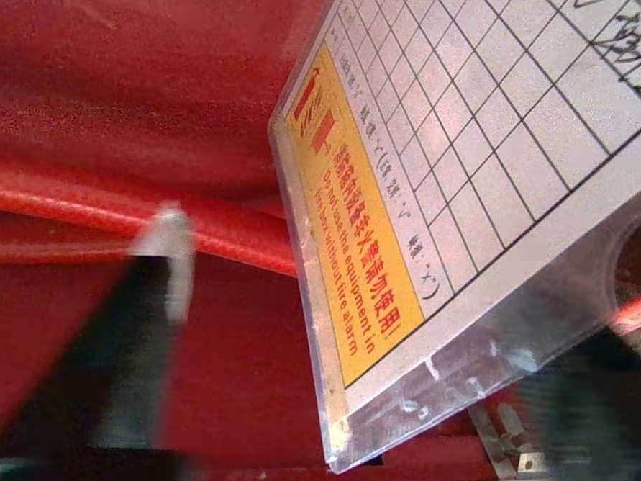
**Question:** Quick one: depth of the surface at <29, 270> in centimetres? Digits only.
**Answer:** 22.0

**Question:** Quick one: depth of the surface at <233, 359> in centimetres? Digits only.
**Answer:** 24.3

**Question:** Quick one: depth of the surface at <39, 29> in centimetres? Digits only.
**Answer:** 15.8

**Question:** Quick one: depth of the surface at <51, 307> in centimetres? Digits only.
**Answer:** 21.5

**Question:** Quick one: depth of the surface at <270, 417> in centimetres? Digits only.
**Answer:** 23.4

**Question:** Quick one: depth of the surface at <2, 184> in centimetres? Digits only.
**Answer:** 14.9

